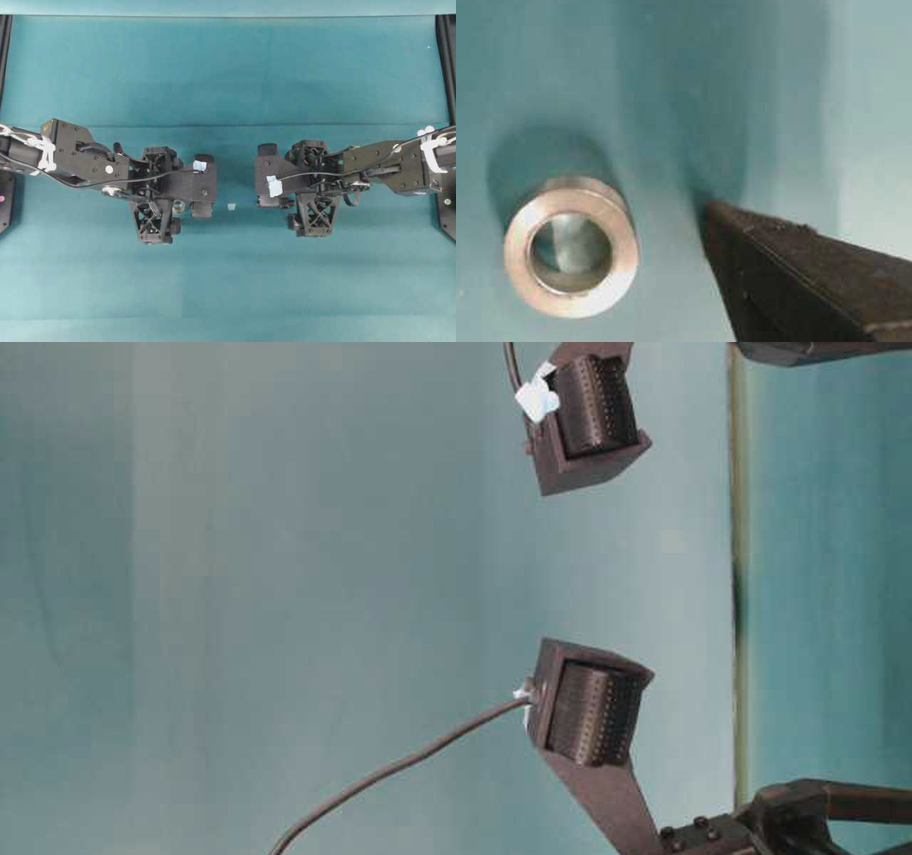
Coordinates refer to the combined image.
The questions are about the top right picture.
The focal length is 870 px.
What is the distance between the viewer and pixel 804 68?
0.158 m

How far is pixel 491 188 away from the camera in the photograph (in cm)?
15.7

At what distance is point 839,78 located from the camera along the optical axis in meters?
0.159

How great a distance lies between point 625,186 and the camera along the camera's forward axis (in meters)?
0.159

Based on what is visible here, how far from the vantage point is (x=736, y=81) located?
0.157 metres

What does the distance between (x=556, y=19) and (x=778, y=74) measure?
0.041 metres

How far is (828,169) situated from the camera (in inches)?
6.40

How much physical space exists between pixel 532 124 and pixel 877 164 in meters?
0.063

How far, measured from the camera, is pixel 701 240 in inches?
6.37

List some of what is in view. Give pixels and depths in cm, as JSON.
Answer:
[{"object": "washer", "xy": [569, 247], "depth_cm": 16.1}]

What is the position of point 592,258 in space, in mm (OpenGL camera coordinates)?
(-17, -16, -161)

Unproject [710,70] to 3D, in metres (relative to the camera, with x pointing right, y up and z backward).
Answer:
(0.005, 0.018, -0.156)

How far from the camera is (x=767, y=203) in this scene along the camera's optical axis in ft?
0.534
